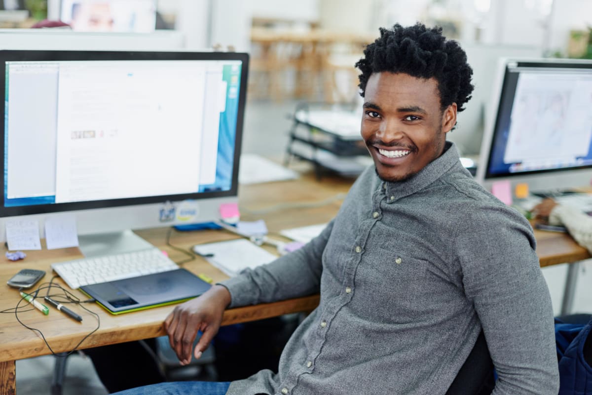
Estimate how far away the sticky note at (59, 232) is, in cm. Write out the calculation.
Opposite edges: (61, 214), (61, 248)
Actual size ≈ 8.0 cm
Apparent size = 248 - 214 = 34 px
Focal length ≈ 680 px
Depth = focal length · actual size / apparent size = 680 · 8.0 / 34 = 160.0 cm
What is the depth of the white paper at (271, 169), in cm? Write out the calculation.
Opposite edges: (239, 175), (299, 175)
Actual size ≈ 22.7 cm
Apparent size = 299 - 239 = 60 px
Depth = focal length · actual size / apparent size = 680 · 22.7 / 60 = 257.3 cm
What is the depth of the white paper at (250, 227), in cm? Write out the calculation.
Opposite edges: (236, 227), (267, 227)
Actual size ≈ 8.7 cm
Apparent size = 267 - 236 = 31 px
Depth = focal length · actual size / apparent size = 680 · 8.7 / 31 = 190.8 cm
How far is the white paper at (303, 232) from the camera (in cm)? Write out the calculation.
Opposite edges: (279, 233), (327, 225)
Actual size ≈ 13.5 cm
Apparent size = √((327 - 279)² + (233 - 225)²) = 49 px
Depth = focal length · actual size / apparent size = 680 · 13.5 / 49 = 187.3 cm
